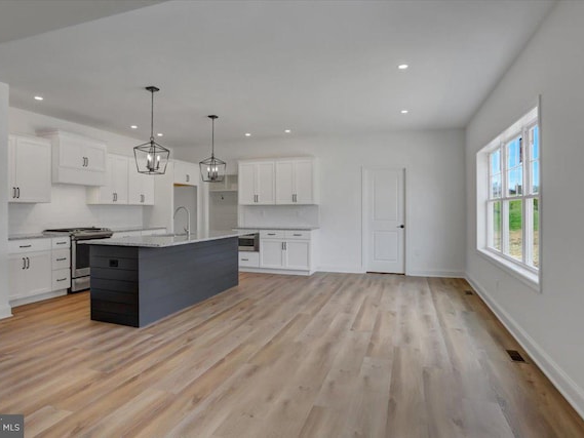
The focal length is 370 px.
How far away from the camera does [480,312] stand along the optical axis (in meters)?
4.39

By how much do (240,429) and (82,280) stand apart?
4427 mm

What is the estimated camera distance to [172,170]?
284 inches

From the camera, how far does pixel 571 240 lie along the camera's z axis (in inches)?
95.8

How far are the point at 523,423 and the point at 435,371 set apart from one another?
0.70 metres

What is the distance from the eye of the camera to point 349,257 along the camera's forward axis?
282 inches

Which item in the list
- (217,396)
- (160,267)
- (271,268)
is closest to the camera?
(217,396)

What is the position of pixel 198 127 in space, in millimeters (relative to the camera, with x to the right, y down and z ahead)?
(-1644, -1605, 6403)

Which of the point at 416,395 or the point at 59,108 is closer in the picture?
the point at 416,395

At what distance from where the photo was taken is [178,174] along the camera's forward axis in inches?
290

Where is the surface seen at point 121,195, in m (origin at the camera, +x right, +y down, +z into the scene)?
(-3.06, -0.42, 6.49)

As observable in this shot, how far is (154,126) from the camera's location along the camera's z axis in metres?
6.24

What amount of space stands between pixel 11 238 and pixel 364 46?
4.71 m

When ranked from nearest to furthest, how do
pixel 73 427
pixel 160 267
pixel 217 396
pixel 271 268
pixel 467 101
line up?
pixel 73 427
pixel 217 396
pixel 160 267
pixel 467 101
pixel 271 268

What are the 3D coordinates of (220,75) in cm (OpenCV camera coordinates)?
(-78, -155, 395)

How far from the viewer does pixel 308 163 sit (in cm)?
705

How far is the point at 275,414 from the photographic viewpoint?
217cm

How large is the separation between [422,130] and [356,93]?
2650 millimetres

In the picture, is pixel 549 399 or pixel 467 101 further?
pixel 467 101

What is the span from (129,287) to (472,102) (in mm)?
4874

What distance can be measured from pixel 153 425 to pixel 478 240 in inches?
198

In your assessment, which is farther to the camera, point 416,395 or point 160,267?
point 160,267

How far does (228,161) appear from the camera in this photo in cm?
797
